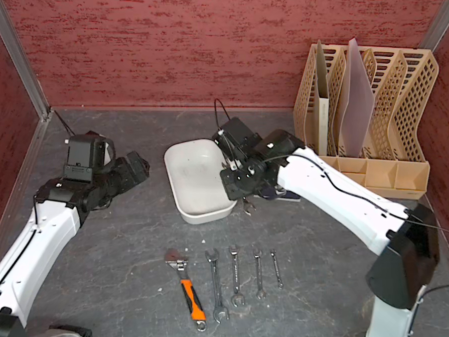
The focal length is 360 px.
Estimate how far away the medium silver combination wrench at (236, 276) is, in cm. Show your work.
Endpoints: (235, 247), (238, 306)
Actual span ≈ 13.6 cm
Span in pixels = √((238 - 235)² + (306 - 247)²) = 59 px
Depth = focal length × actual span / span in pixels = 360 × 13.6 / 59 = 83.0 cm
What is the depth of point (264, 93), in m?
1.22
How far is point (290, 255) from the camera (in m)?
0.92
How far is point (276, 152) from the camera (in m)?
0.57
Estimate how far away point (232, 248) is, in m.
0.92
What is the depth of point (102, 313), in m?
0.82
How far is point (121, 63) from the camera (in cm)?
112.2
